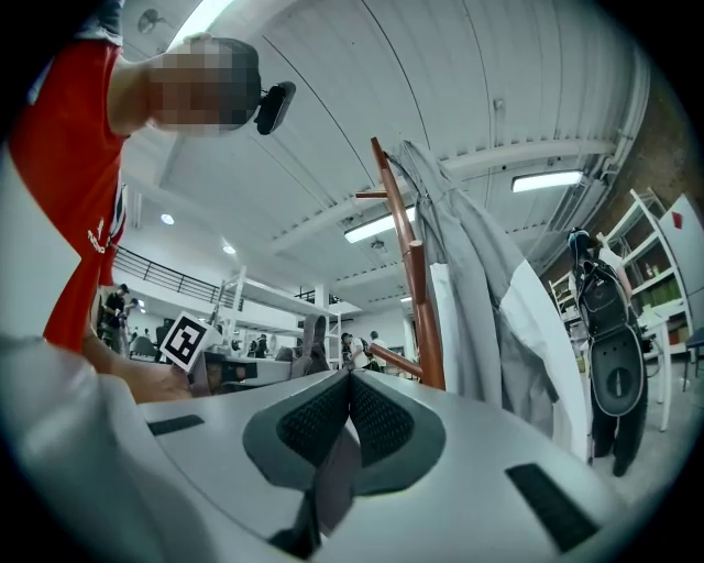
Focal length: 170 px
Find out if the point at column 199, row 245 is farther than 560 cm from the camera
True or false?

False

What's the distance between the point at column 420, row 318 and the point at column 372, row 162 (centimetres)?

Looks like 189.9 cm.

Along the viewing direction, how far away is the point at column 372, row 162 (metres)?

Depth: 1.560 m.

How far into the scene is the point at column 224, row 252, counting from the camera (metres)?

Looks like 2.891 m.

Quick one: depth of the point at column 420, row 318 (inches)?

Somewhere near 9.0 in.

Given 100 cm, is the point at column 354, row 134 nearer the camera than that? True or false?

False

